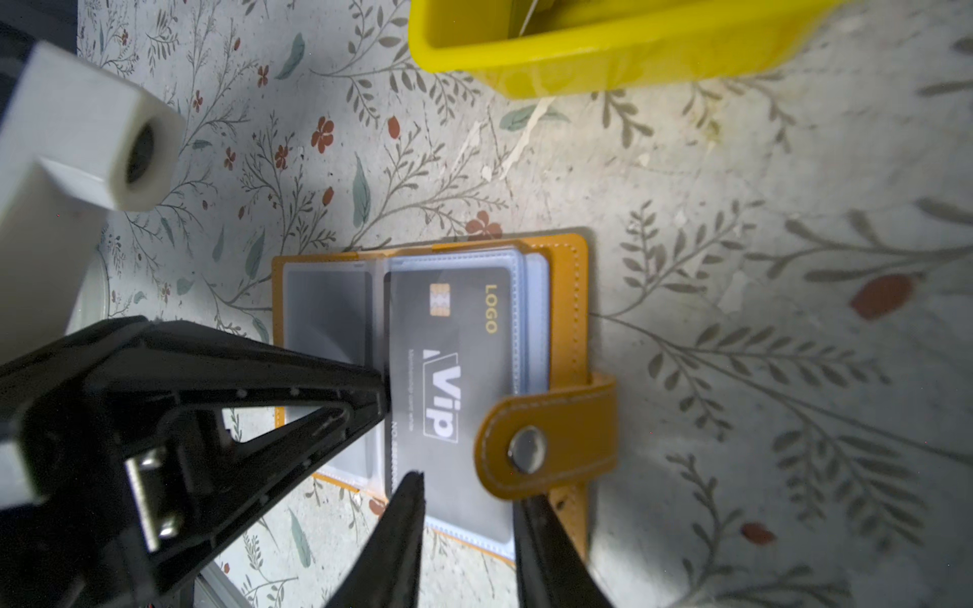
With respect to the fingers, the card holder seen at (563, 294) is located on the right.
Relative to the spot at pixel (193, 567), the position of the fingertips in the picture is higher.
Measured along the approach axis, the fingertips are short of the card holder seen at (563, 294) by 3.4 cm.
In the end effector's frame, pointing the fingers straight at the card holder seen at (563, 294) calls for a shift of 3.1 cm to the right and 4.0 cm up.
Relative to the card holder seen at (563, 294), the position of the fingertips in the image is lower.
